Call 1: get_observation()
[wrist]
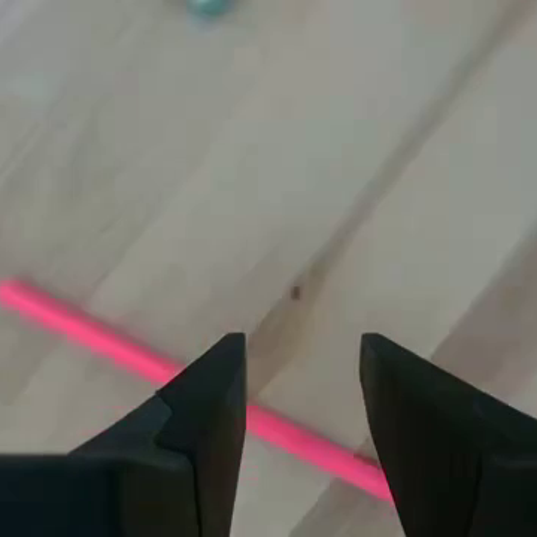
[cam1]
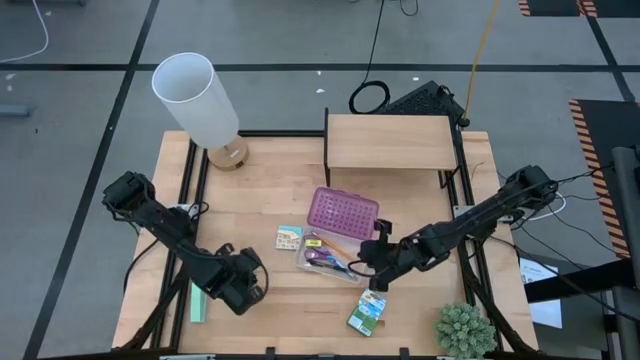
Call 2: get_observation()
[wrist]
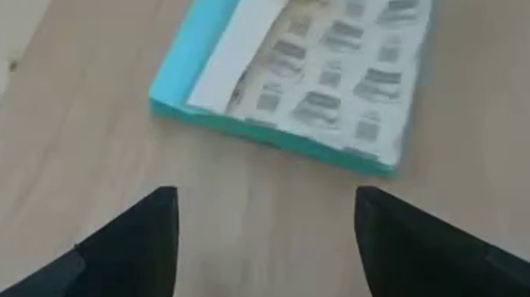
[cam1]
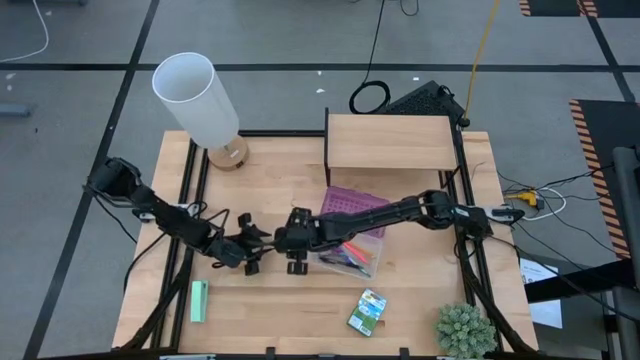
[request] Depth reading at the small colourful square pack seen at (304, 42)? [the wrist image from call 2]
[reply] I'd estimate 15.8 cm.
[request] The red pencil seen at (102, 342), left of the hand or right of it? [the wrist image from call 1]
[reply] Left, judging by the image.
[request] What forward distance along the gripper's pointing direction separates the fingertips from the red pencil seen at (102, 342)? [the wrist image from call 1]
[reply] 3.4 cm from the fingertips.
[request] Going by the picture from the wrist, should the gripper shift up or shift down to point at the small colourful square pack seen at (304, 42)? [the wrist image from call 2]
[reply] Up.
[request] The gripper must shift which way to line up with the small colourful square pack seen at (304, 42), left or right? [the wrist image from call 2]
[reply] From what I can see, right.
